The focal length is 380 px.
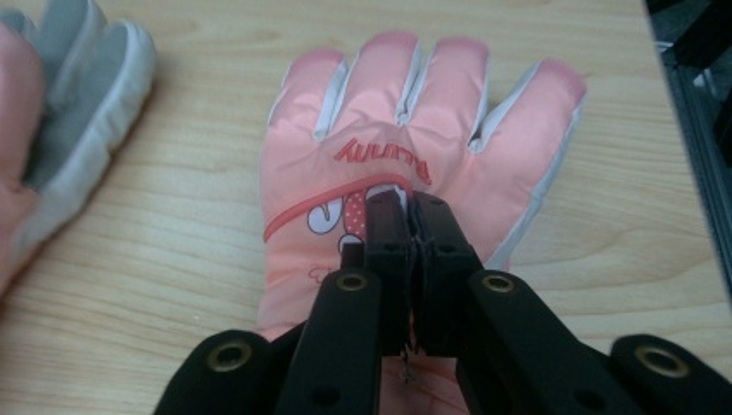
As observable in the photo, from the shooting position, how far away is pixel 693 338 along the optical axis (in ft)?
0.494

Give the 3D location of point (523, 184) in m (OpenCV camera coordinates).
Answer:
(0.054, -0.008, 0.127)

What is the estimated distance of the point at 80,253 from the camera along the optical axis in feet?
0.520

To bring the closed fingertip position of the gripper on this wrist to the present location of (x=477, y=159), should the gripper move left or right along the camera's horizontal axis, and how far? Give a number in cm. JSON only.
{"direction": "right", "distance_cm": 3.0}

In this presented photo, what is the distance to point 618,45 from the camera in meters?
0.224

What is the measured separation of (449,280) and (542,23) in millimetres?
221

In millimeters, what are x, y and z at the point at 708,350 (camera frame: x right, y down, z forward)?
(137, 57, 149)

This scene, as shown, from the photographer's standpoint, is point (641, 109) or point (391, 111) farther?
point (641, 109)

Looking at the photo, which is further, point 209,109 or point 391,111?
point 209,109

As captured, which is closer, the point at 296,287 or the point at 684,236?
the point at 296,287

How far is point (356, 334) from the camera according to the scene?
58 mm

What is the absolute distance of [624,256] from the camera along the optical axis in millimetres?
165

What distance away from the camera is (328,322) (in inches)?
2.39

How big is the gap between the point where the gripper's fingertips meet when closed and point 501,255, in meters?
0.041

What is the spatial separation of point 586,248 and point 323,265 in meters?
0.125

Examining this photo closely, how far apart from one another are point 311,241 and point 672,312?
15.4cm

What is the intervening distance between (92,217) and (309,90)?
113 mm

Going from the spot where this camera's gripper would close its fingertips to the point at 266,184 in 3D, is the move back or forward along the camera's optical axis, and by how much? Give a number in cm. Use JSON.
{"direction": "forward", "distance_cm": 2.2}

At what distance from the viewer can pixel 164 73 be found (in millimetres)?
204

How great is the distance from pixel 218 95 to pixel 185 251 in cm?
8.6

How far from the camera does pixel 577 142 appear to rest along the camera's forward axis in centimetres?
19.2

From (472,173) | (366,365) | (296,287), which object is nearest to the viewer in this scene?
(366,365)

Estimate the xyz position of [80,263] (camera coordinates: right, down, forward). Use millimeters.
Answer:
(-120, 24, 156)

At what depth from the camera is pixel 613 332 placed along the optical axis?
0.151 m

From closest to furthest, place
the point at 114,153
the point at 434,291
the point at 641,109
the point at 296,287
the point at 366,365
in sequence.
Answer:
the point at 366,365 < the point at 434,291 < the point at 296,287 < the point at 114,153 < the point at 641,109

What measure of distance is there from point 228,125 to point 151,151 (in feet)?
0.127

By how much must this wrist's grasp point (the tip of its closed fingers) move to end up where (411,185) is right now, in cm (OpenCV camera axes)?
(0.5, -1.3, 0.4)
